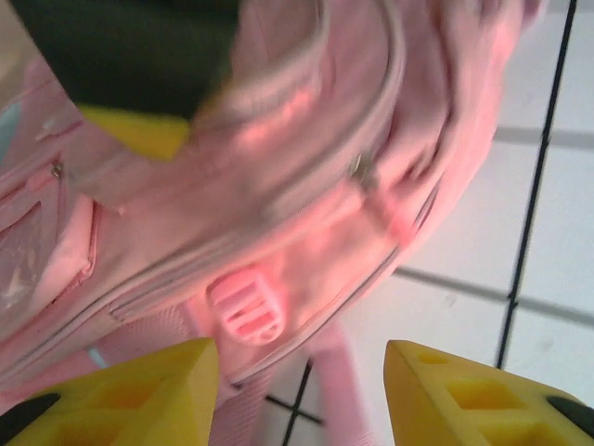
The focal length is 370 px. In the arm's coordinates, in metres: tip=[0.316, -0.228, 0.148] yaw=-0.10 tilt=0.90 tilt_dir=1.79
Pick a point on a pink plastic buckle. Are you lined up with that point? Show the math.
Pink plastic buckle: at (248, 302)
Spot straight below the gripper: (385, 364)
Error right in the picture ≈ -0.050 m
Error up in the picture ≈ 0.027 m
Picture right, in the arm's axes = (cos(yaw), sin(yaw)) = (cos(-0.10), sin(-0.10)) = (0.995, -0.100)
Picture up, in the arm's axes = (-sin(yaw), cos(yaw)) = (0.100, 0.995)
Move = error right × picture right + error up × picture up = -0.050 × (0.995, -0.100) + 0.027 × (0.100, 0.995) = (-0.047, 0.032) m
Goal = tip + move = (0.316, -0.228) + (-0.047, 0.032) = (0.269, -0.196) m
Length of the move = √((-0.047)² + 0.032²) = 0.057 m
Lined up (within 0.02 m)? 0.057 ≥ 0.02, so no
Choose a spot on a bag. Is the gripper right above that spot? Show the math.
Bag: at (347, 135)
Spot straight below the gripper: (385, 364)
Error right in the picture ≈ 0.008 m (measured in the arm's xy plane; from this camera angle, the point appears left of the landing spot)
Error up in the picture ≈ 0.087 m
Picture right, in the arm's axes = (cos(yaw), sin(yaw)) = (cos(-0.10), sin(-0.10)) = (0.995, -0.100)
Picture up, in the arm's axes = (-sin(yaw), cos(yaw)) = (0.100, 0.995)
Move = error right × picture right + error up × picture up = 0.008 × (0.995, -0.100) + 0.087 × (0.100, 0.995) = (0.017, 0.086) m
Goal = tip + move = (0.316, -0.228) + (0.017, 0.086) = (0.333, -0.142) m
Length of the move = √(0.017² + 0.086²) = 0.088 m
Lined up (within 0.02 m)? 0.088 ≥ 0.02, so no
